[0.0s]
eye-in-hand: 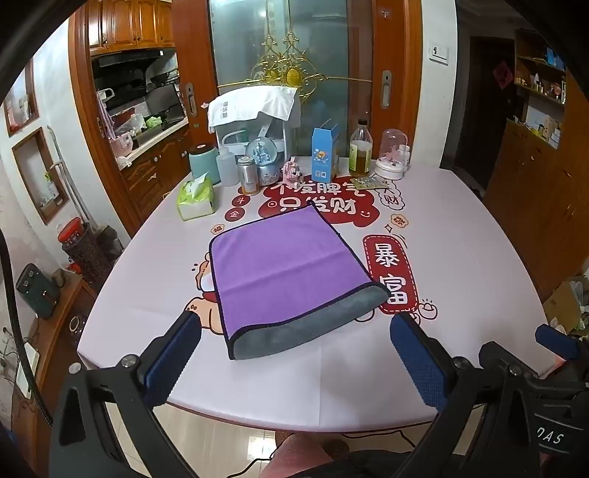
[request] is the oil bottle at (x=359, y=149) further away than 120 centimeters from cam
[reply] No.
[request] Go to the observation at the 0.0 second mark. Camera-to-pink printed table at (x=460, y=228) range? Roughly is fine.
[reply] About 53 centimeters.
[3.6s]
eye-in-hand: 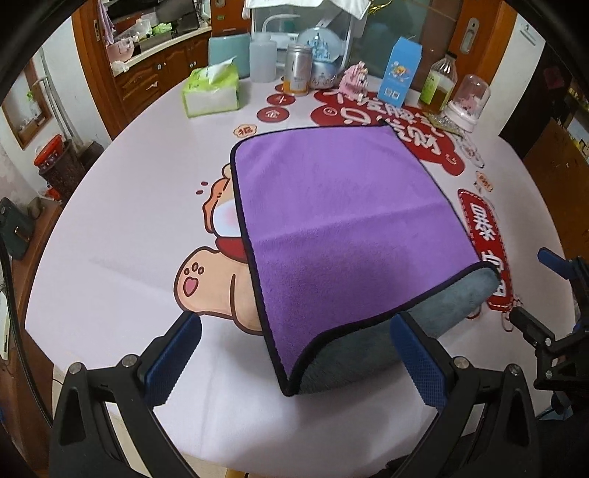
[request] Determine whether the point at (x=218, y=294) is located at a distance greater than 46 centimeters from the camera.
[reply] No.
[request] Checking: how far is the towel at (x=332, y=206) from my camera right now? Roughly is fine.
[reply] About 25 centimeters.
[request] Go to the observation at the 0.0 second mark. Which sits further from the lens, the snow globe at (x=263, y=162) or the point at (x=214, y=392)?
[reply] The snow globe at (x=263, y=162).
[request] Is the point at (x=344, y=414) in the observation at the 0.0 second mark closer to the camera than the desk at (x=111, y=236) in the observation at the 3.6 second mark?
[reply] No.
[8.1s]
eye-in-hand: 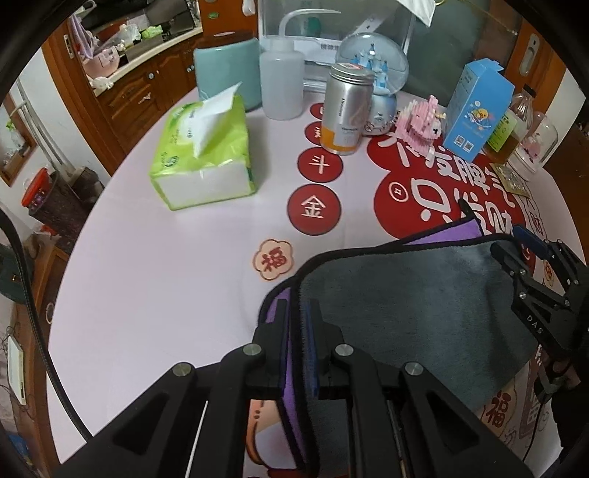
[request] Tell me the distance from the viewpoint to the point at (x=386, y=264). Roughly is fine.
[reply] About 20 centimeters.
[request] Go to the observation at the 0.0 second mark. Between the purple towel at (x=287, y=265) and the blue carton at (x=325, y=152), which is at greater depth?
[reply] The blue carton.
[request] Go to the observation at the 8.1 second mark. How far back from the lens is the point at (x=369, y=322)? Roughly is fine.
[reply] About 17 centimeters.
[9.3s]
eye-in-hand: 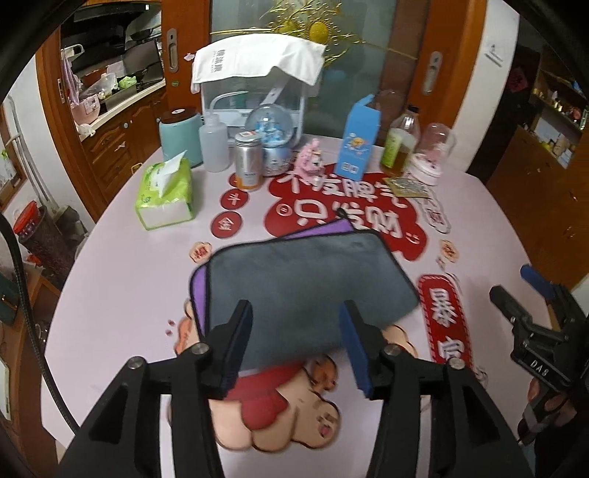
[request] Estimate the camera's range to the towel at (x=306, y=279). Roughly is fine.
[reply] About 32 centimeters.
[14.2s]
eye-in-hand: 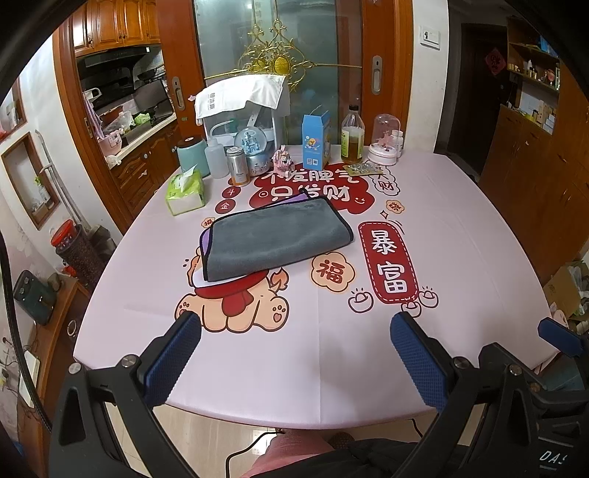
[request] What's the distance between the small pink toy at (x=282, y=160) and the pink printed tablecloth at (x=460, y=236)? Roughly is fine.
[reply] About 53 centimeters.
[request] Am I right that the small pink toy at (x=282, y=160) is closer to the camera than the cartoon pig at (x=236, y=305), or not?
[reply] No.
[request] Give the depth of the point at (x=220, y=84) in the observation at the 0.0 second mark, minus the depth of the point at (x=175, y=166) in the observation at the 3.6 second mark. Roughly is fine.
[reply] 43 centimeters.
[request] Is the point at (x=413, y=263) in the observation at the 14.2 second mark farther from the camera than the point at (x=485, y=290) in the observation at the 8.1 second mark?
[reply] Yes.
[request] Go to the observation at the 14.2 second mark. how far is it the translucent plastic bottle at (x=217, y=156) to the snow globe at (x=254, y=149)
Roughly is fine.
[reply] About 12 centimeters.
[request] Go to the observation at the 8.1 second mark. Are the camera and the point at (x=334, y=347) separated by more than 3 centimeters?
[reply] Yes.
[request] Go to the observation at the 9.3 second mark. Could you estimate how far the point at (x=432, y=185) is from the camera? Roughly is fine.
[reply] About 54 centimeters.
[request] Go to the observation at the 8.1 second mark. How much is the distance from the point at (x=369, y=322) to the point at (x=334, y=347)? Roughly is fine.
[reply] About 11 centimeters.
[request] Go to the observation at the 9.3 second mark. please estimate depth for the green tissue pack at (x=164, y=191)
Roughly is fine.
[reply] About 33 centimeters.
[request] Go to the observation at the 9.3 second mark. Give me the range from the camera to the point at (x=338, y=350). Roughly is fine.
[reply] About 27 centimeters.
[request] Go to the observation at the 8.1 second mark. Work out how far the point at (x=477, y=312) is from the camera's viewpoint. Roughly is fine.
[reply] About 17 centimeters.
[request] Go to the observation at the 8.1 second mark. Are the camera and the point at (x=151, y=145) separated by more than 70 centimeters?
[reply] No.
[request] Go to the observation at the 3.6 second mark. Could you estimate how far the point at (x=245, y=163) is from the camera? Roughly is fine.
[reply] About 27 centimeters.
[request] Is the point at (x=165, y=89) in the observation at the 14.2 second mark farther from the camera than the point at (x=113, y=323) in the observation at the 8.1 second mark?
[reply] Yes.
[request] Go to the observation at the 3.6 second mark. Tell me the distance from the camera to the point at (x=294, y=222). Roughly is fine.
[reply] About 23 centimeters.
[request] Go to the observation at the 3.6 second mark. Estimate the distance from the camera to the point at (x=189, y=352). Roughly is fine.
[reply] About 9 centimeters.
